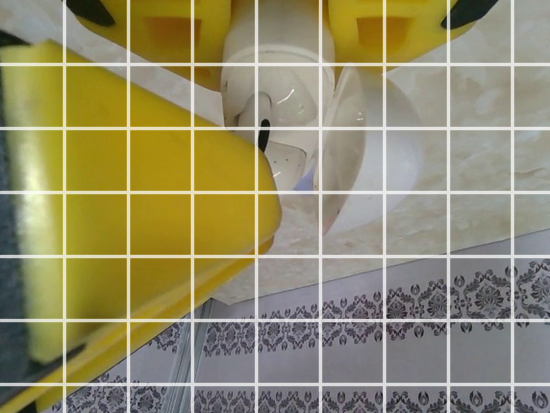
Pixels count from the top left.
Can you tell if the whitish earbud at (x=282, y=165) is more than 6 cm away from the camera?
Yes
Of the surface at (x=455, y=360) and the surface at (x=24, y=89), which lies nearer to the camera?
The surface at (x=24, y=89)
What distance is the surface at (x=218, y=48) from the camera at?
About 7 cm
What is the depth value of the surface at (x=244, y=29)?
About 6 cm
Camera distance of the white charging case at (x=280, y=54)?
About 6 cm
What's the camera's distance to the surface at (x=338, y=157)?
About 8 cm
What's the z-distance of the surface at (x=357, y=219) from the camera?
About 8 cm
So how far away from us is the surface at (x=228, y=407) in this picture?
About 65 cm
